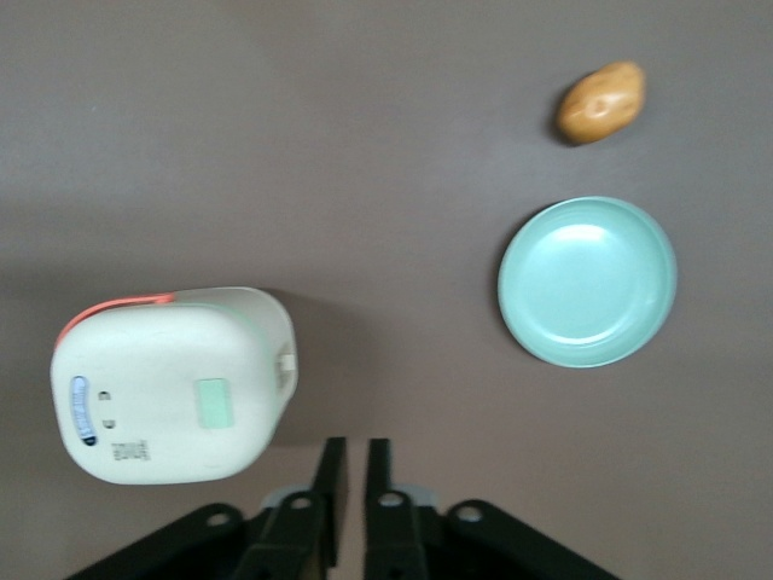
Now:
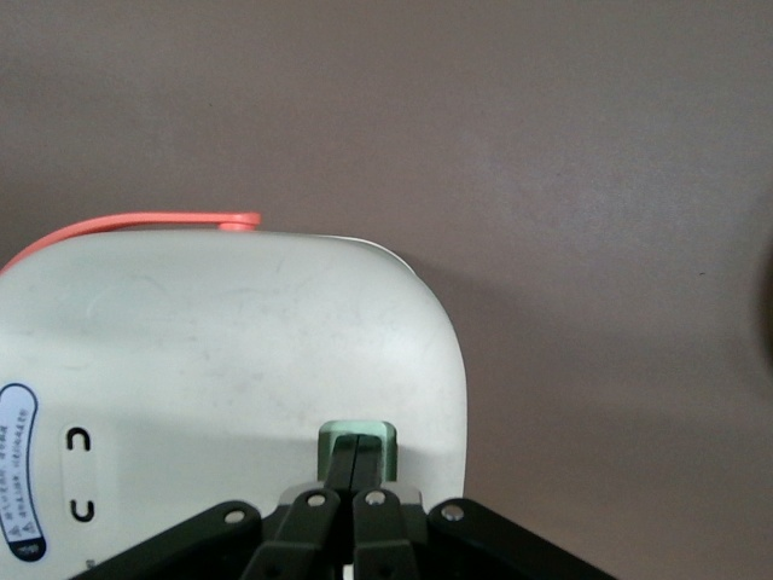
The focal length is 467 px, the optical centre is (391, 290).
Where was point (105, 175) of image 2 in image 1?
[105, 263]
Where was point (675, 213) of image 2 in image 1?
[432, 249]
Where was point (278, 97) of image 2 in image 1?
[195, 209]
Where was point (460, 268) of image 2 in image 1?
[312, 295]
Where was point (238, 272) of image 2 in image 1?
[159, 325]
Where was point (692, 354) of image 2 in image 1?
[457, 330]
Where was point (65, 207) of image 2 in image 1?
[85, 283]
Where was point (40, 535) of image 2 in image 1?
[93, 435]
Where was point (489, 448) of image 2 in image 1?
[346, 397]
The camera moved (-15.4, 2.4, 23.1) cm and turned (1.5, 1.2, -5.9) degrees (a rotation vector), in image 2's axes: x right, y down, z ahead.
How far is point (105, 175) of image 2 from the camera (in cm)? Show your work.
In image 1: (105, 263)
Lens distortion: small
Corrected for the turn = (105, 263) rotated by (-1.5, -1.2, 5.9) degrees = (96, 245)
Shift in y = 245 - 175 = 70 px
Pixels from centre = 245 - 290 = -45 px
Depth = (focal length * move down - pixels from centre * move ahead) / shift = (467 * 2.4 - (-45) * 23.1) / 70 = (1120.8 - (-1039.5)) / 70 = 2160.3 / 70 = 30.9 cm
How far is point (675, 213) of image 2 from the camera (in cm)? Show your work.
In image 1: (432, 249)
Lens distortion: small
Corrected for the turn = (432, 249) rotated by (-1.5, -1.2, 5.9) degrees = (425, 265)
Shift in x = 425 - 675 = -250 px
Pixels from centre = 425 - 391 = 34 px
Depth = (focal length * move right - pixels from centre * move ahead) / shift = (467 * (-15.4) - 34 * 23.1) / (-250) = (-7191.8 - 785.4) / (-250) = -7977.2 / (-250) = 31.9 cm
